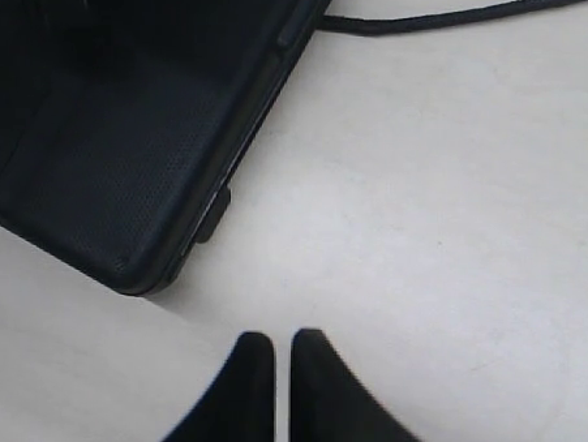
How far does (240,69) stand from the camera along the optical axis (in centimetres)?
26.0

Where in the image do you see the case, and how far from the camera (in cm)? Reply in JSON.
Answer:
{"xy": [103, 137], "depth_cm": 25.9}

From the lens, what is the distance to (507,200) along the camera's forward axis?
30.5 centimetres

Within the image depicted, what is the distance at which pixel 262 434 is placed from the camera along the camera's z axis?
0.265ft

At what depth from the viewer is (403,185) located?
308mm

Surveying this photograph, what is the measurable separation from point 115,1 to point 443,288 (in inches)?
7.55

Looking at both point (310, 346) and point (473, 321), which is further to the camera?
point (473, 321)

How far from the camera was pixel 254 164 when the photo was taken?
312 millimetres

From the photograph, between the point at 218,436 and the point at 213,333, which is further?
the point at 213,333

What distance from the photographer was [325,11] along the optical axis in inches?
11.52

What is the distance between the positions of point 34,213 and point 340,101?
15.0 centimetres

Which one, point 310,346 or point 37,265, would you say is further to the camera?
point 37,265

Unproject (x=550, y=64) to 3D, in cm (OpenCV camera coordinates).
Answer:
(11.9, -7.3, 31.0)

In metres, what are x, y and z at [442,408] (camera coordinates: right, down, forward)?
(0.067, 0.085, 0.298)

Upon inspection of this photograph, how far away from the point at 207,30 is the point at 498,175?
0.488ft

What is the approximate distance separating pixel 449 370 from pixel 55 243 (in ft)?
0.60

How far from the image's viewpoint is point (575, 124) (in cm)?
30.7

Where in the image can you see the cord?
[494, 9]

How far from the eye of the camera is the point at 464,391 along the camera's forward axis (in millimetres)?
298
